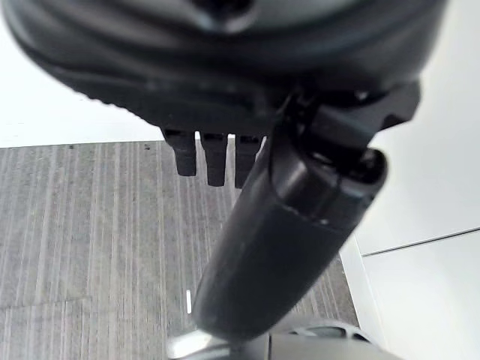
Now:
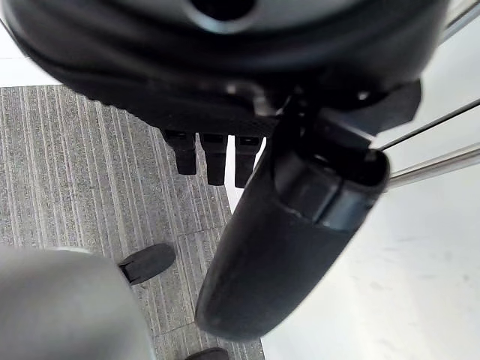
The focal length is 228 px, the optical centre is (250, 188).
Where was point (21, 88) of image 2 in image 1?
hidden
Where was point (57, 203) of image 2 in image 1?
[193, 233]
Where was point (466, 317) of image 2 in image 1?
out of view
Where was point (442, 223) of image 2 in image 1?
out of view
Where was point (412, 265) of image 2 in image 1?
out of view
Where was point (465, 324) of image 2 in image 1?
out of view
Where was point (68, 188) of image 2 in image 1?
[202, 221]
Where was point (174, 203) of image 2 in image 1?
hidden
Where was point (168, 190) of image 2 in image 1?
hidden
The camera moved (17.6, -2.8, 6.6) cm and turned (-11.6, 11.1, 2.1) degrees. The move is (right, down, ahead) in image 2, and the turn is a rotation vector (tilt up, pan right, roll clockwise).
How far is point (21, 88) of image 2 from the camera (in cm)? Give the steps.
In image 1: hidden, so can't triangulate
Depth by eye ≈ 55.6 cm
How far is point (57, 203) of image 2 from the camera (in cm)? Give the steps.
In image 1: (193, 233)
Lens distortion: small
With the camera's turn undone = (193, 233) rotated by (11.6, -11.1, -2.1) degrees = (146, 191)
Disparity in x = 146 - 57 = 89 px
Pixels from centre = 146 - 250 = -104 px
Depth = (focal length * move right - pixels from centre * move ahead) / disparity = (228 * 17.6 - (-104) * 6.6) / 89 = (4012.8 - (-686.4)) / 89 = 4699.2 / 89 = 52.8 cm
